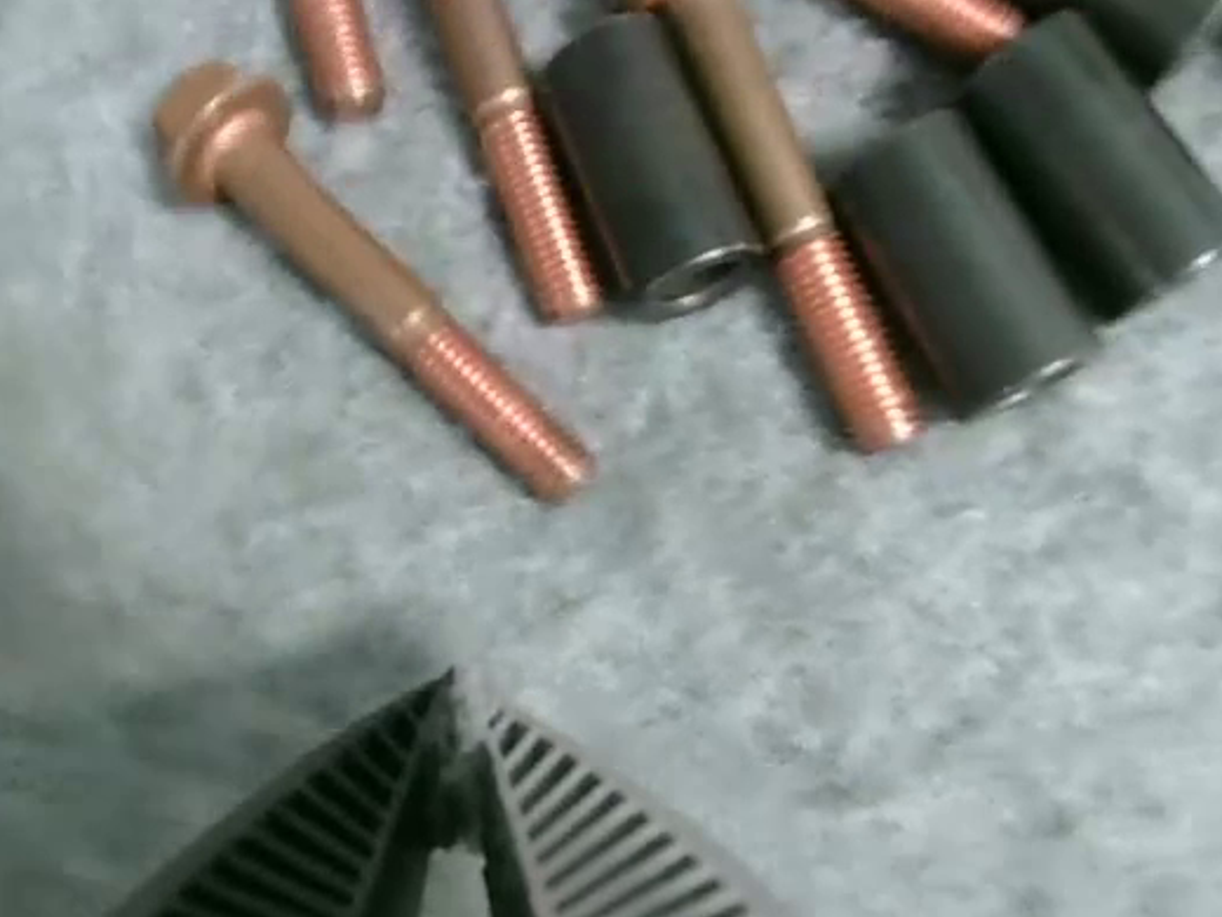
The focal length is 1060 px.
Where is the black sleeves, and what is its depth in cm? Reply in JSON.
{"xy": [645, 165], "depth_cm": 12.7}
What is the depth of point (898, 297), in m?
0.13
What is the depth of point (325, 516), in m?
0.14
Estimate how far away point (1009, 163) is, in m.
0.12
